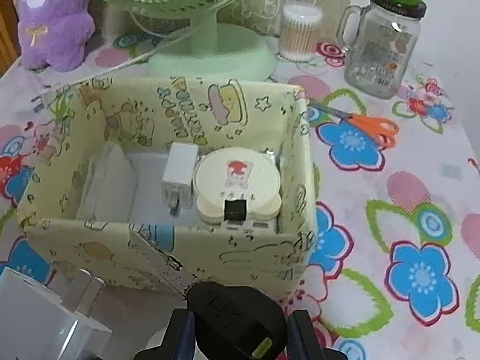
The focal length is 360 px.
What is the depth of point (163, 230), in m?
0.205
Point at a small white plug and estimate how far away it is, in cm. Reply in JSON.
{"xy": [179, 175], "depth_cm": 29.8}
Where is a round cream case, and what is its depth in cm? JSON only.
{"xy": [239, 181], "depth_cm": 30.0}
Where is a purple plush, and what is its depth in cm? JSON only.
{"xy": [53, 5], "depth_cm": 37.9}
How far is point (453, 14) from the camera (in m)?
0.432
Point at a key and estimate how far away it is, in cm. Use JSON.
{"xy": [235, 324], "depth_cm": 12.1}
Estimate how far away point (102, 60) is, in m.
0.472
